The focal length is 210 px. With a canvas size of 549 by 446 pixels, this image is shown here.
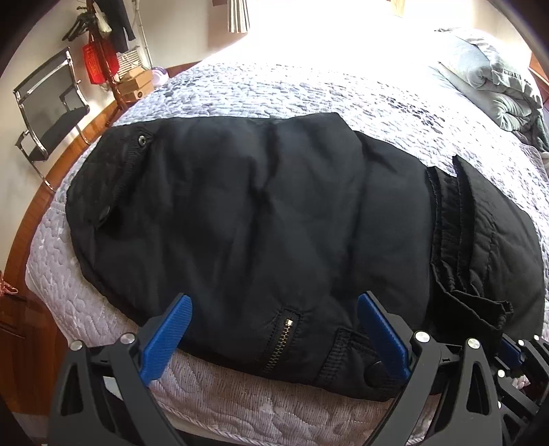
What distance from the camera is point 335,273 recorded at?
136 mm

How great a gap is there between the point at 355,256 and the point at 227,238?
9.0 cm

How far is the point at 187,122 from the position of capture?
0.19 metres

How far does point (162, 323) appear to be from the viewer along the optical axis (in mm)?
77

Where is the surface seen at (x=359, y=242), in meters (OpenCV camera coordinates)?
(0.062, 0.007, 0.143)

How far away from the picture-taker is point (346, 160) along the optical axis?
170 mm

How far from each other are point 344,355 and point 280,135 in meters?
0.18

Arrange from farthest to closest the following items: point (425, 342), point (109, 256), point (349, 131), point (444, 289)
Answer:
point (349, 131) > point (109, 256) > point (444, 289) > point (425, 342)

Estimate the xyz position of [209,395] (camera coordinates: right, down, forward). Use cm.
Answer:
(-4.8, 12.1, 11.8)

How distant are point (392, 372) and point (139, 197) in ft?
0.70

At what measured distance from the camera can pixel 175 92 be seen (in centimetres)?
37.6

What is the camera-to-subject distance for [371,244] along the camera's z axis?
0.14 meters

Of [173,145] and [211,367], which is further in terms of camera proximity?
[173,145]

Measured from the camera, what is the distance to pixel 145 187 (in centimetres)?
16.1

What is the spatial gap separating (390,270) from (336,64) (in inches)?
27.86

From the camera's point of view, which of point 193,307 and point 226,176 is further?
point 226,176

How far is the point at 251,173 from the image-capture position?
161 mm
